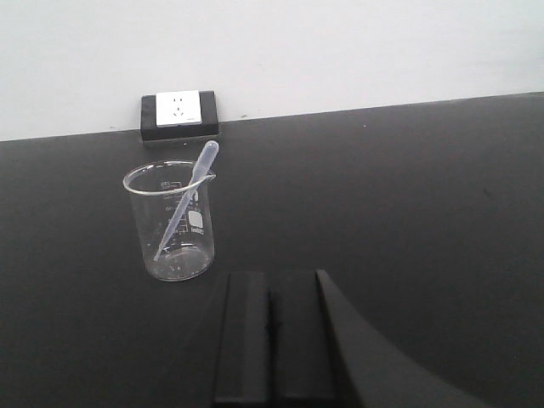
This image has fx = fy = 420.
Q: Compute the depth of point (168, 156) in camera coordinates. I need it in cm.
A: 72.5 cm.
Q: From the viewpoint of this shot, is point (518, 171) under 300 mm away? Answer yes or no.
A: No.
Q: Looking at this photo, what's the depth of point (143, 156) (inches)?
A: 28.8 in.
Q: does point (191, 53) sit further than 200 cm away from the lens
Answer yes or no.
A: No.
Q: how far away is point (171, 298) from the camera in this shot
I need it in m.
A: 0.377 m.
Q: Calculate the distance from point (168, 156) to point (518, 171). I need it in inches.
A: 21.1 in.
